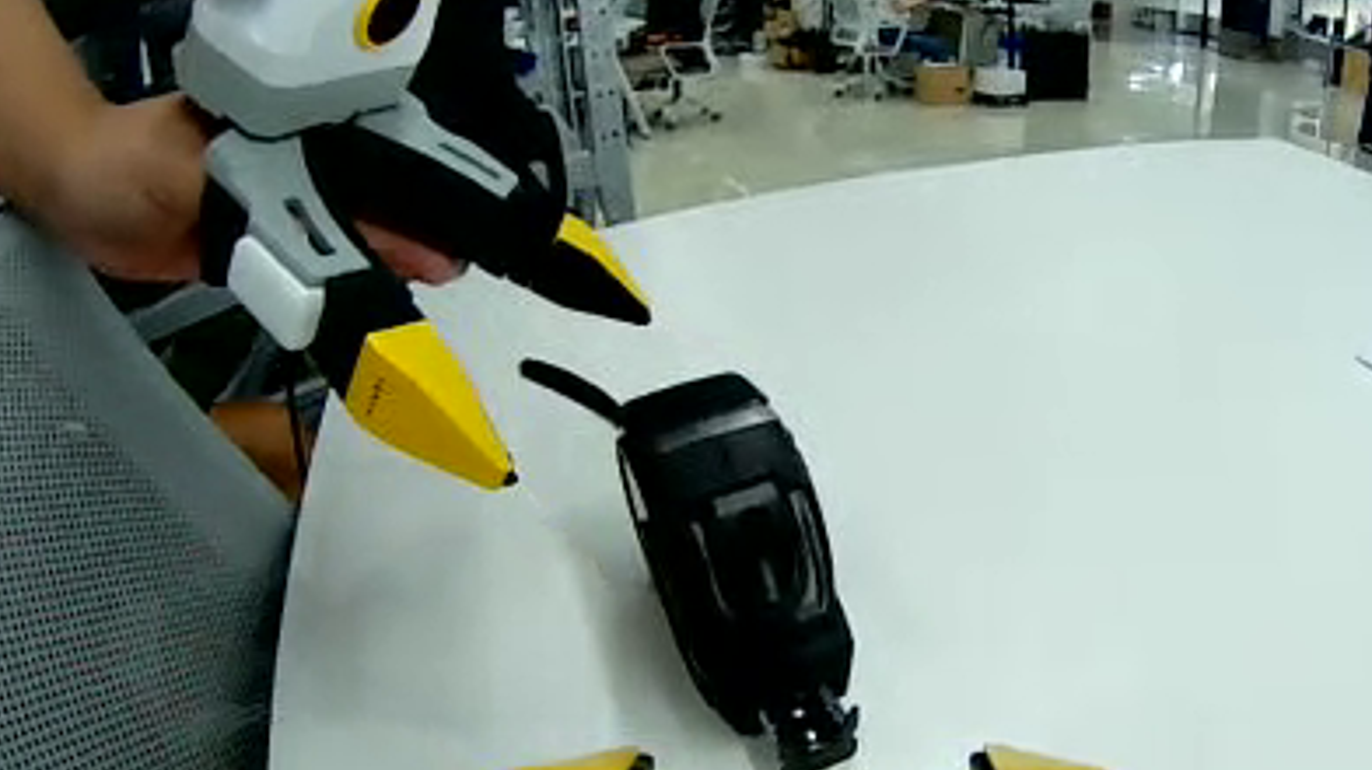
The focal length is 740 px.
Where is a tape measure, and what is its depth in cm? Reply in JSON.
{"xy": [733, 551], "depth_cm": 18.4}
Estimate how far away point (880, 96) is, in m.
4.572
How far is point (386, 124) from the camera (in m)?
0.219
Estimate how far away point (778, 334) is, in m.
0.419
